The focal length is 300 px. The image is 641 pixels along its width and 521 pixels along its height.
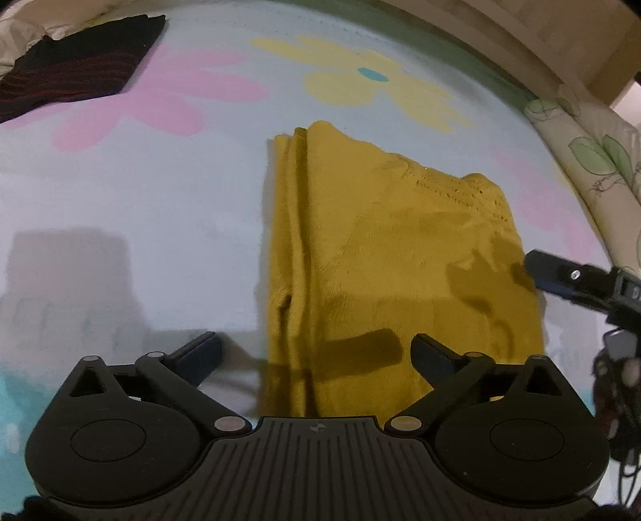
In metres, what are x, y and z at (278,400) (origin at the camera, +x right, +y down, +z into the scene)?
(-0.019, 0.062, 0.132)

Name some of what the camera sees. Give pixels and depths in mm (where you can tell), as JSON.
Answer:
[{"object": "flowered blanket", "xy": [180, 209], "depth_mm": 164}, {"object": "leaf-print pillow", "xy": [593, 160]}, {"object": "mustard knit garment", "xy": [401, 261], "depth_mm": 166}]

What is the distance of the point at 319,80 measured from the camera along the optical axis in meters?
0.294

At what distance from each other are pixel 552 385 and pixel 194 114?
0.278 meters

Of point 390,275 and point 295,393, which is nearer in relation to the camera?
point 295,393

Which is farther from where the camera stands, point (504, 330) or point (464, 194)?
point (464, 194)

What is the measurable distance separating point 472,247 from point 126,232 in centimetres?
22.3

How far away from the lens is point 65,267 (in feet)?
0.396

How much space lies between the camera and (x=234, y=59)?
0.885 feet

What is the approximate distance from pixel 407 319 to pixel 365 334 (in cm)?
2.5

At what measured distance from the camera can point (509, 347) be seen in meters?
0.164

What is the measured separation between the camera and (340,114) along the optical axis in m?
0.270

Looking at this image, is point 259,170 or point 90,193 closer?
point 90,193

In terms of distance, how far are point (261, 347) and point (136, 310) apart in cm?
6.7

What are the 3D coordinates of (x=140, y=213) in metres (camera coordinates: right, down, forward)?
(-0.107, -0.034, 0.153)

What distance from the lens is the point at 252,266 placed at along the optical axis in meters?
0.162

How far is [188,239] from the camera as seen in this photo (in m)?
0.156

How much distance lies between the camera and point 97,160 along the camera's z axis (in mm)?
158
